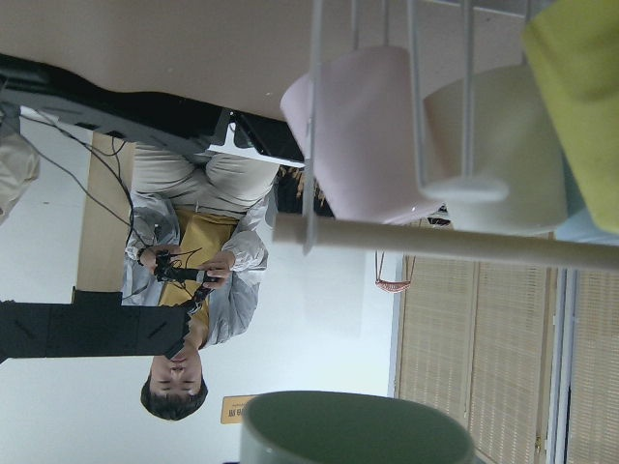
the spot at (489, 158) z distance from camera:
19.6 cm
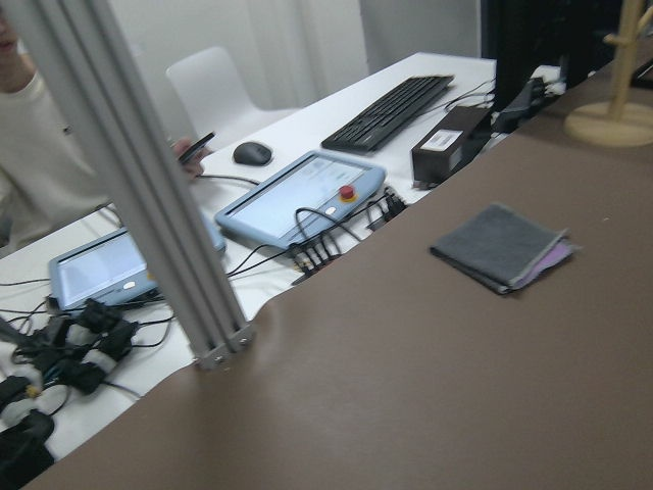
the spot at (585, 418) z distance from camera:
39.9 cm
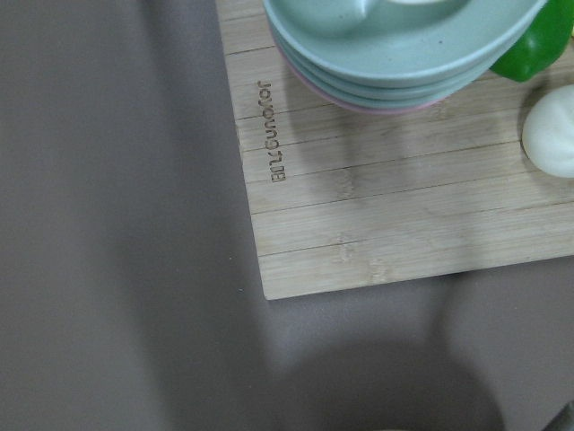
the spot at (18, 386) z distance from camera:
33.1 cm
